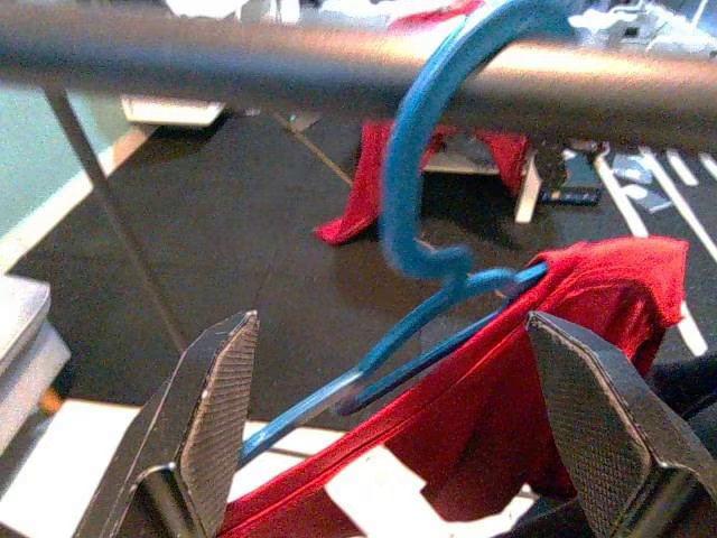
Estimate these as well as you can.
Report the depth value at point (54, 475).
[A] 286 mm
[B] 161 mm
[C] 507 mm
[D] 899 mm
[D]
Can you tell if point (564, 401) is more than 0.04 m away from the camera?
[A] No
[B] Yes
[B]
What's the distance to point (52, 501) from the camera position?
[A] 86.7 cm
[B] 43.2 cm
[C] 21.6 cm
[A]
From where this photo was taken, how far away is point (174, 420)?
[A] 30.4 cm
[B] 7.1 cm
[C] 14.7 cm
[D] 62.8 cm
[B]
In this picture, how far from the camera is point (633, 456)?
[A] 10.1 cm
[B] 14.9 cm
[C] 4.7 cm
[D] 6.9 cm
[D]
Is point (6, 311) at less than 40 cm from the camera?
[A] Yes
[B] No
[B]
